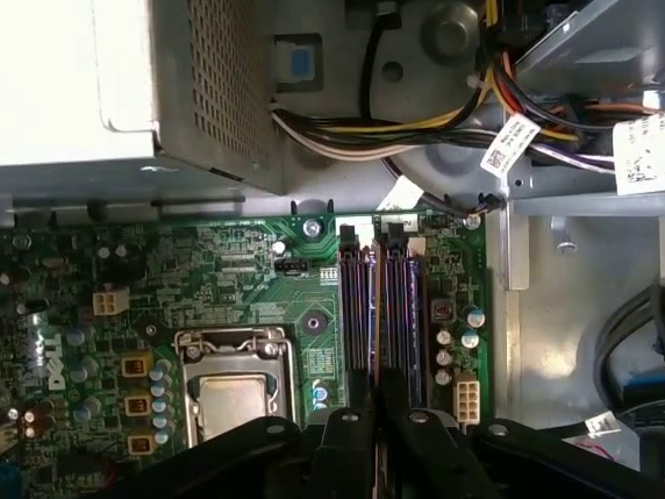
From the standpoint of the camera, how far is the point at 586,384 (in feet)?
0.76

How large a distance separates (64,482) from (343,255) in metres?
0.17

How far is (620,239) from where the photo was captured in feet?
0.74

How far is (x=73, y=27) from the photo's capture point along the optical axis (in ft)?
0.21

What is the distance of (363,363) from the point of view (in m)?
0.21

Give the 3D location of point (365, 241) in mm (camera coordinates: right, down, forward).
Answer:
(14, -3, 195)

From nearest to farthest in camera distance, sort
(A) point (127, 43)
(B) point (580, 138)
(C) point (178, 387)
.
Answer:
(A) point (127, 43) → (B) point (580, 138) → (C) point (178, 387)

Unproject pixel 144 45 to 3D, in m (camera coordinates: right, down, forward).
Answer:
(-0.026, -0.028, 0.064)

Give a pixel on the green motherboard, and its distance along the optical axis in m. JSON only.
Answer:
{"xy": [200, 276], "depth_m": 0.211}

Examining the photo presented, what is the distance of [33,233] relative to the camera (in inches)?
8.29

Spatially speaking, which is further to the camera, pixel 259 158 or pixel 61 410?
pixel 61 410

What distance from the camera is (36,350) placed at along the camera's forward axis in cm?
21.5

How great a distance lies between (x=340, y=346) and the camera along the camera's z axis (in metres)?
0.21

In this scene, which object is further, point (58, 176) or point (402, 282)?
point (402, 282)

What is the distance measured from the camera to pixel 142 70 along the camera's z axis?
0.06m

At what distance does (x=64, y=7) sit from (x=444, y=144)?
0.18 meters

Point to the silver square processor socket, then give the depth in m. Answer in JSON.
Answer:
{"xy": [231, 397], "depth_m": 0.210}

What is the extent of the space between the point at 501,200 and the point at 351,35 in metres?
0.10

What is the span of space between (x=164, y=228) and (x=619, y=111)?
0.21m
